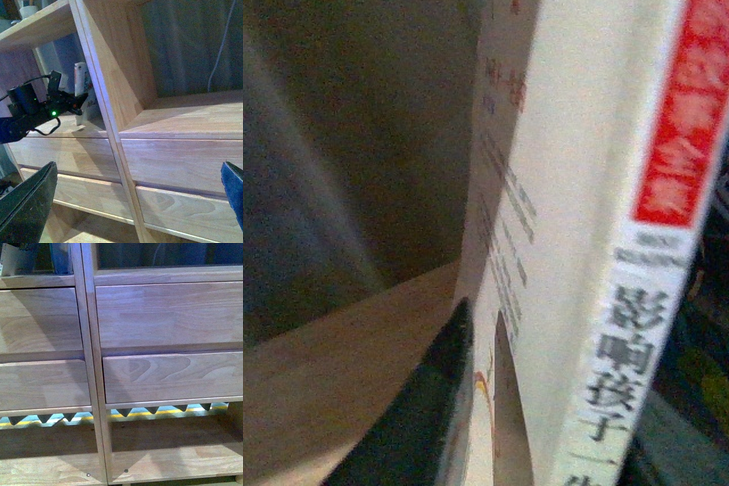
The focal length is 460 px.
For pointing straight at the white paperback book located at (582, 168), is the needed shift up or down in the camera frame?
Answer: up
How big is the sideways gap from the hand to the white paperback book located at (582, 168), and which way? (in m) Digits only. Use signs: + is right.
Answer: 0.006
